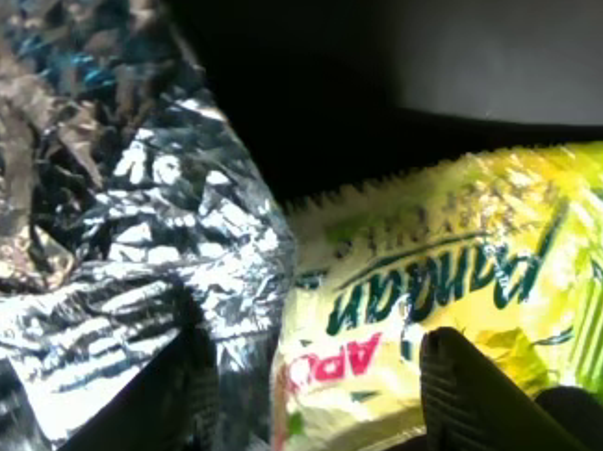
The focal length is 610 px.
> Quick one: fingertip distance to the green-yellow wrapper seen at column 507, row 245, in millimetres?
37 millimetres
